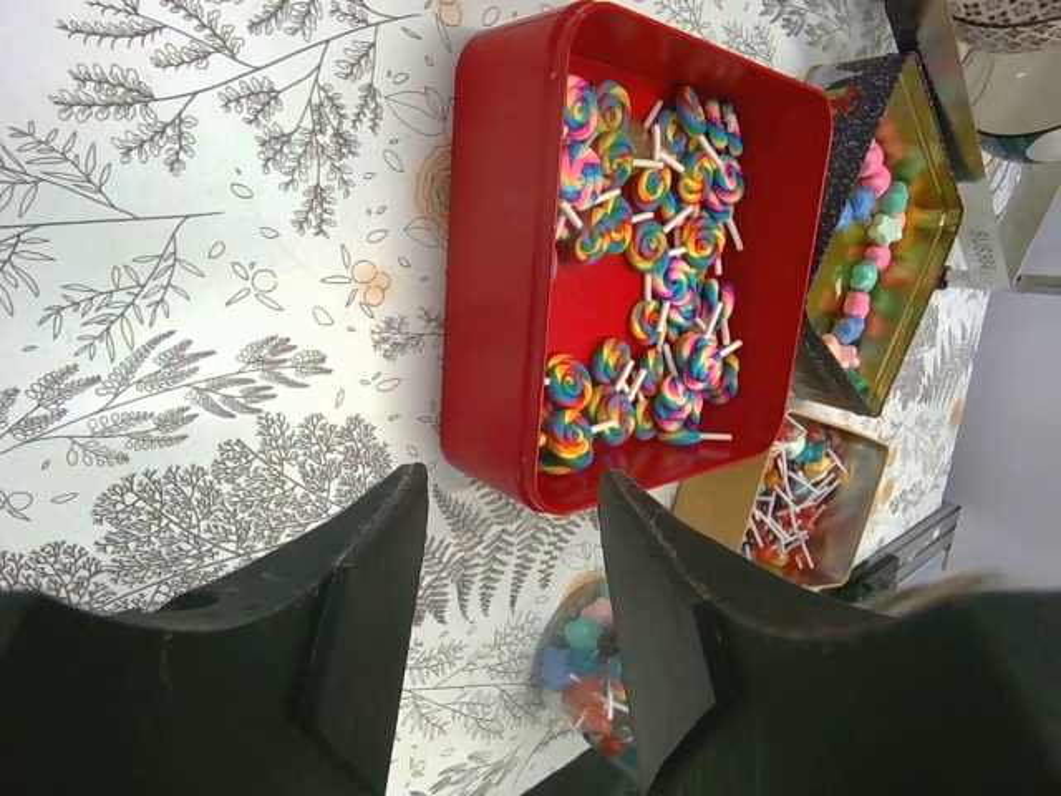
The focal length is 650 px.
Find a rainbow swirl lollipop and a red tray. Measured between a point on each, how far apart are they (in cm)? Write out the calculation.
Rainbow swirl lollipop: pixel (581, 111), depth ~ 26.9 cm
Red tray: pixel (514, 315), depth ~ 23.2 cm
Gap in the image plane ~ 9.4 cm
Depth gap = 26.9 - 23.2 = 3.7 cm
Distance = sqrt(gap in the image plane**2 + depth gap**2) = sqrt(9.4**2 + 3.7**2) = 10.1 cm
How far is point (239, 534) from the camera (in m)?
0.234
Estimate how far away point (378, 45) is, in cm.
22.4
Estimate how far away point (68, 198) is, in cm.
17.9
